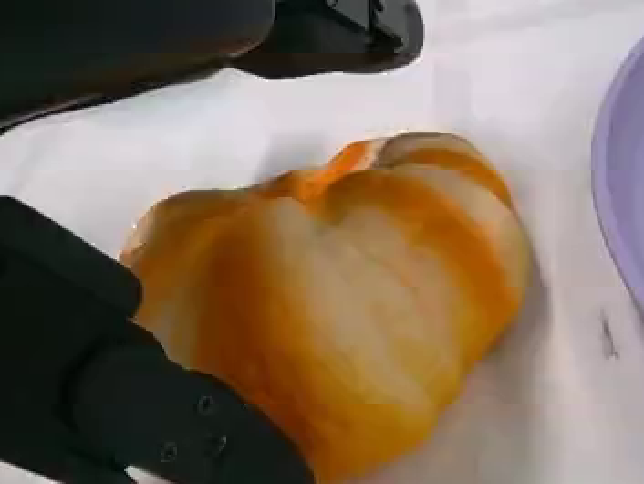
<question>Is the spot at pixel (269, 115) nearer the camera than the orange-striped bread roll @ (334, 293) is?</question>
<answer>No</answer>
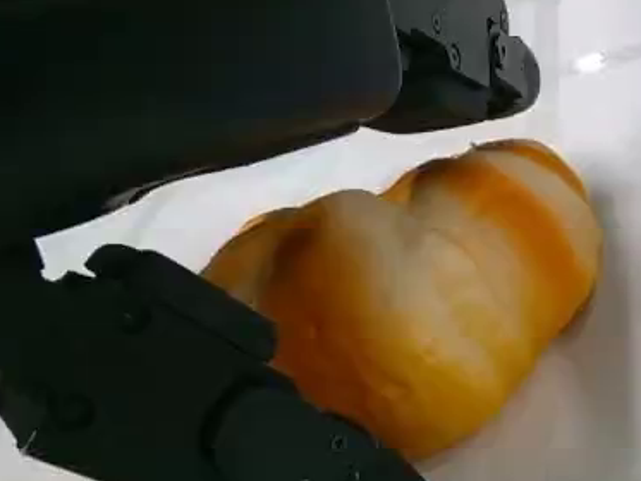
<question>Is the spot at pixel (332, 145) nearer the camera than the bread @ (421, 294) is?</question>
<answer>No</answer>
